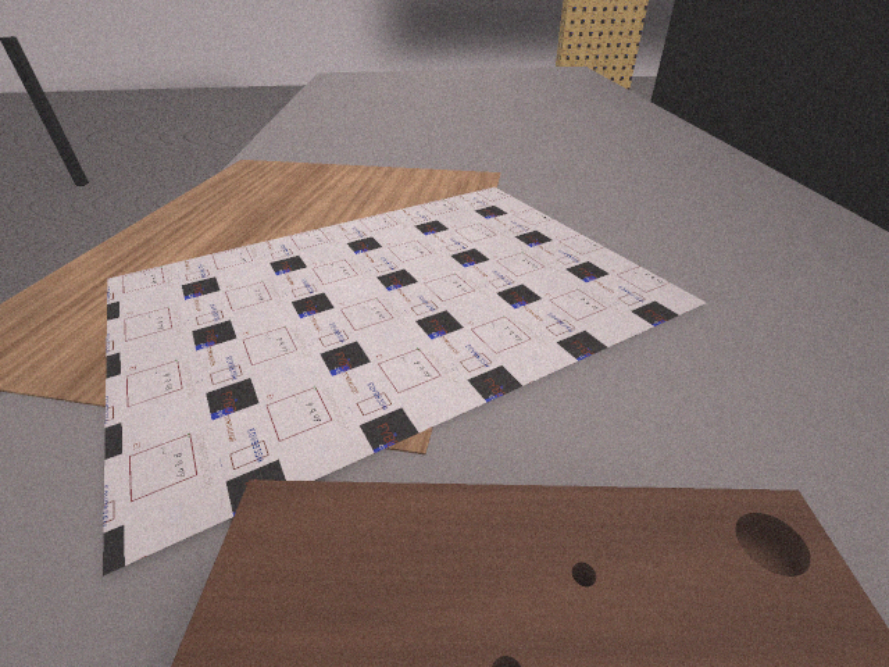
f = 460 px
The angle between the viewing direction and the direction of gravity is 52°.
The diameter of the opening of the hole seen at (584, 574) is 0.6 cm.
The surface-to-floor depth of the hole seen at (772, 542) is 0.9 cm.
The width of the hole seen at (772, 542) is 1.8 cm.
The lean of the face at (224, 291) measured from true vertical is 90°.
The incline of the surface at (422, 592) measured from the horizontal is 0°.
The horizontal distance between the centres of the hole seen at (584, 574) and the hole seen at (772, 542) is 5.3 cm.
